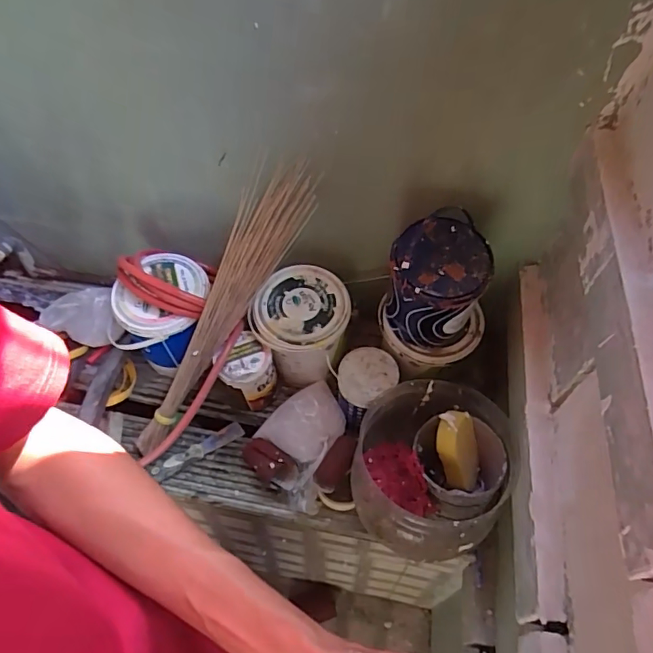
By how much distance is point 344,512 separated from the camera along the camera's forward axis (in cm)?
89.4

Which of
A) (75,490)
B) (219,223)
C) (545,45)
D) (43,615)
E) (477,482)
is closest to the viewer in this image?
(43,615)

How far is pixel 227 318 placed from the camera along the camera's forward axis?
879 mm

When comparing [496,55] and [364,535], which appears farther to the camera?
[364,535]

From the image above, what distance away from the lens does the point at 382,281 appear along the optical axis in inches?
39.39

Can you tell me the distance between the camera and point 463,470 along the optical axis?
32.78 inches

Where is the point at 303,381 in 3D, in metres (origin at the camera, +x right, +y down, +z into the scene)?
(-0.046, 0.110, 0.996)

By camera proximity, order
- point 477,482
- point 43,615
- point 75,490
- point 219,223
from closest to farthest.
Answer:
point 43,615
point 75,490
point 477,482
point 219,223

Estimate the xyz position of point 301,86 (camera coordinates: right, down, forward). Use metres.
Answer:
(-0.041, -0.398, 0.834)

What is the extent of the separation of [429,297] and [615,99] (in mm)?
345

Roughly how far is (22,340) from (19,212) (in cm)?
91.0

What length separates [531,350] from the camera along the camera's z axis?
819mm

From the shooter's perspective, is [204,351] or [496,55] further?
[204,351]

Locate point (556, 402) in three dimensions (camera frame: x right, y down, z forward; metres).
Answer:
(0.331, 0.109, 0.726)

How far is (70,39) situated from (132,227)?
36.1 centimetres

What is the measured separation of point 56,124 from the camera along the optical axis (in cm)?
85.5

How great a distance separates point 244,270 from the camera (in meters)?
0.86

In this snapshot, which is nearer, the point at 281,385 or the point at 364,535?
the point at 364,535

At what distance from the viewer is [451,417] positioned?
775 mm

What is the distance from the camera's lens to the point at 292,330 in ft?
2.94

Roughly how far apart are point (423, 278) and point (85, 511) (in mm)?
541

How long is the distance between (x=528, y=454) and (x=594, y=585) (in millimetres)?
178

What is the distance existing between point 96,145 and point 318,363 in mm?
549
